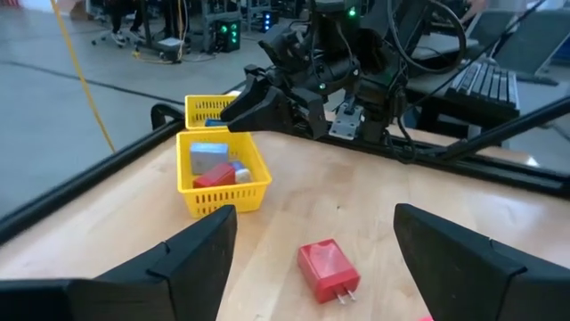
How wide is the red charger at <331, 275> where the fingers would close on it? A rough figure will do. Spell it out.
Two inches
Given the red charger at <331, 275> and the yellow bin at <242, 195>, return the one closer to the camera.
The red charger
